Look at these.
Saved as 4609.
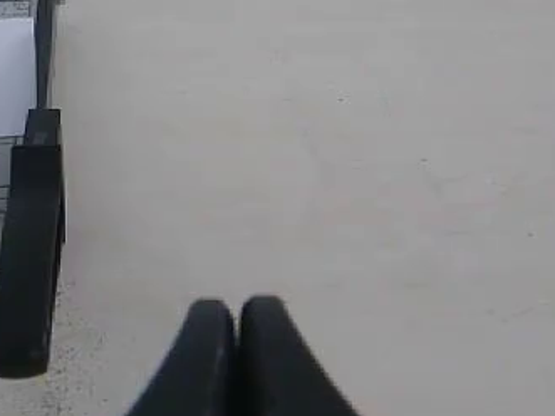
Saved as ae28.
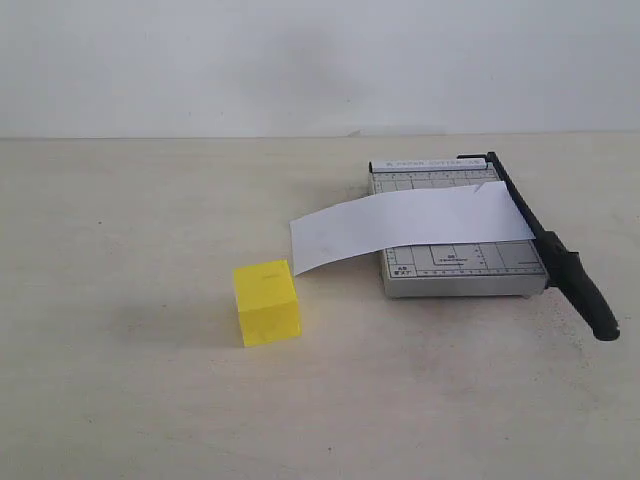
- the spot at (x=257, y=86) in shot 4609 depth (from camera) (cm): 51.1
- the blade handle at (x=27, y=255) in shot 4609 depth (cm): 27.7
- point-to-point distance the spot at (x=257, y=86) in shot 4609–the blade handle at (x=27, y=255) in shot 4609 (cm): 26.1
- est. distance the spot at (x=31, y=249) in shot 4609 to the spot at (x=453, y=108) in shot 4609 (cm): 30.9
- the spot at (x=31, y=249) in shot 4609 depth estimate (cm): 28.0
